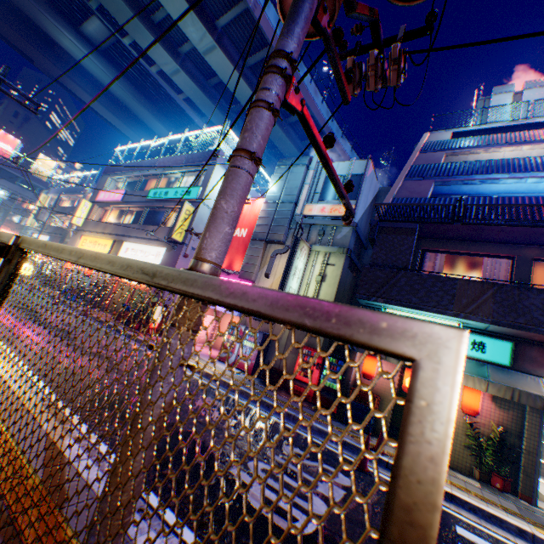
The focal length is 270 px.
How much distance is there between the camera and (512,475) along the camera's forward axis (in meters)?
7.57

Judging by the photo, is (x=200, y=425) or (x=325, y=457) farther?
(x=325, y=457)

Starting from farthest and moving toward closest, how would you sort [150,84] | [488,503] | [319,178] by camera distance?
[150,84]
[319,178]
[488,503]

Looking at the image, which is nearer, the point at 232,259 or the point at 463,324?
the point at 463,324

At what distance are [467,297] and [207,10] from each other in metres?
27.7

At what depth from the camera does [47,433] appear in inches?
35.7

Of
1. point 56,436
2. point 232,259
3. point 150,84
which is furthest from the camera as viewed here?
point 150,84

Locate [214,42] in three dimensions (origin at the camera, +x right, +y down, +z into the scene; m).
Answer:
(-4.74, -18.92, 22.47)

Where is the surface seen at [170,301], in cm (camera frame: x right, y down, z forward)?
(-627, 181, 1680)

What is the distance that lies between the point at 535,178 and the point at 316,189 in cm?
909

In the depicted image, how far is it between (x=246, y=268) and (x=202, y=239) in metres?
14.0

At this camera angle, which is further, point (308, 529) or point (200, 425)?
point (200, 425)

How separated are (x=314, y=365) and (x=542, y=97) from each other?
1916 cm

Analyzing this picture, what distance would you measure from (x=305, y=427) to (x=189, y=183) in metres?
18.0

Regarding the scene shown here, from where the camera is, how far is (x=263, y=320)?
643 mm

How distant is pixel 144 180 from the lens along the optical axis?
24.0 meters

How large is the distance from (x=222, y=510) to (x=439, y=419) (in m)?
4.43

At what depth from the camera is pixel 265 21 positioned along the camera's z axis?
862 inches

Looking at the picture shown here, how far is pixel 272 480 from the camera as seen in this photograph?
15.4 feet

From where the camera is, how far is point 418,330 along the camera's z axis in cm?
45

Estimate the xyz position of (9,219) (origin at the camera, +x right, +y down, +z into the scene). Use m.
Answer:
(-45.85, -9.14, 47.56)

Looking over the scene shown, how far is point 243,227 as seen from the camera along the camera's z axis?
17.3 metres

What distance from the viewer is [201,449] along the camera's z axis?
5.01m
